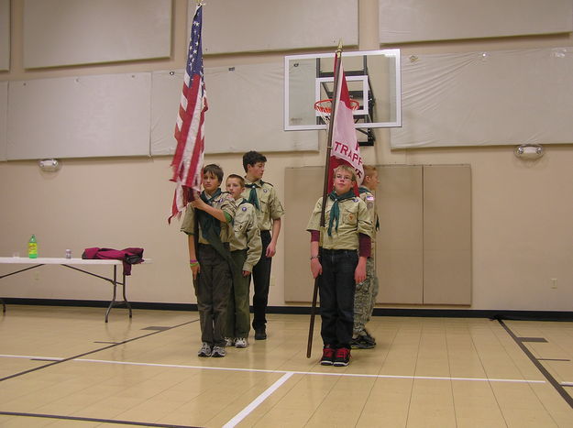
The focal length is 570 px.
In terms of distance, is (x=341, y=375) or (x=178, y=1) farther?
(x=178, y=1)

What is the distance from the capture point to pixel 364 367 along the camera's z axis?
395 cm

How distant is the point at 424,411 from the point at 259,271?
2.42 m

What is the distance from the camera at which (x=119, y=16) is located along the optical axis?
26.5 ft

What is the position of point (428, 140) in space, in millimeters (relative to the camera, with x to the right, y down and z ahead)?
(1741, -899, 7004)

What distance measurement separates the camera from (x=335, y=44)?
731cm

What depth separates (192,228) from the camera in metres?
4.28

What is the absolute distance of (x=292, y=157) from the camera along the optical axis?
24.3 ft

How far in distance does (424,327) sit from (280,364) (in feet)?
8.21

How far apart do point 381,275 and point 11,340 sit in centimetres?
411

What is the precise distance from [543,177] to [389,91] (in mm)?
2127

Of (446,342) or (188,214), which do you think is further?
(446,342)

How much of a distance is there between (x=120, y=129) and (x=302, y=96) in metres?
2.78

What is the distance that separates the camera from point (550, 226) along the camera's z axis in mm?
6773

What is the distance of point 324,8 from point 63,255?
4916mm

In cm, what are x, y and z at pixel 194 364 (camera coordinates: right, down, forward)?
(-66, 108, 409)

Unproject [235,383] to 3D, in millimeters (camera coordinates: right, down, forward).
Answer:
(-314, 1038, 3498)

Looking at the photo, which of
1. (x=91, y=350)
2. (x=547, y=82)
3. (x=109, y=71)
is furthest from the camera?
(x=109, y=71)

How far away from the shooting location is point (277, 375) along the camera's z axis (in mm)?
3721

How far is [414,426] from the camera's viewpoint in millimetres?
2674

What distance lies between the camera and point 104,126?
8.02 meters

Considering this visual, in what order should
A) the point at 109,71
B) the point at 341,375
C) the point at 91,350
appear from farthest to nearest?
the point at 109,71 → the point at 91,350 → the point at 341,375

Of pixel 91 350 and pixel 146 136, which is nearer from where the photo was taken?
pixel 91 350
